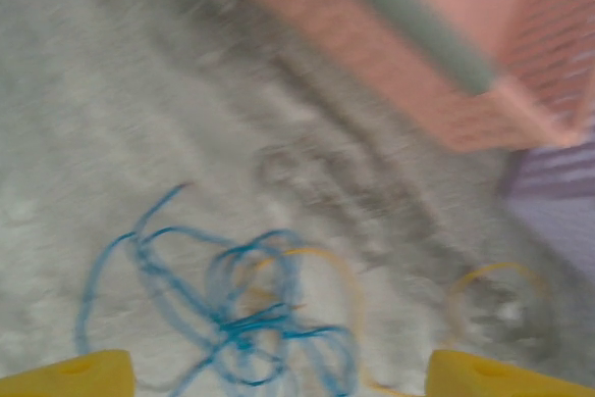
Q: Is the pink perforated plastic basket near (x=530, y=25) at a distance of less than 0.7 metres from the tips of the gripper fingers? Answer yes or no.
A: yes
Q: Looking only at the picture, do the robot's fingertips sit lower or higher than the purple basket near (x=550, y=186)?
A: lower
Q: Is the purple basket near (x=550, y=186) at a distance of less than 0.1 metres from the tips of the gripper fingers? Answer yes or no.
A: no
